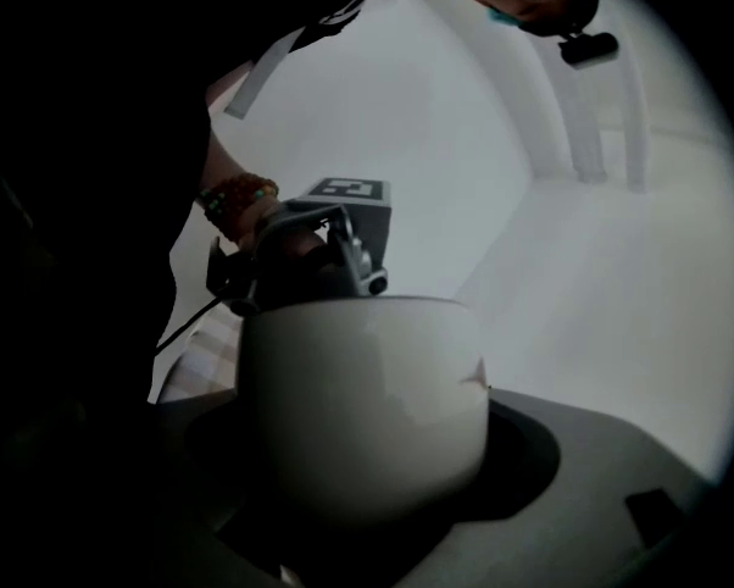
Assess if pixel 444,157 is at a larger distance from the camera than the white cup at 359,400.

Yes

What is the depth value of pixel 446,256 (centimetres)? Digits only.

63.6

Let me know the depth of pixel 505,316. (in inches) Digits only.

20.3

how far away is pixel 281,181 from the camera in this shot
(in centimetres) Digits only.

39.0

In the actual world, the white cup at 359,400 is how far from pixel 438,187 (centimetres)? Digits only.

64.5

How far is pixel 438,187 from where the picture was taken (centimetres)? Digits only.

52.2

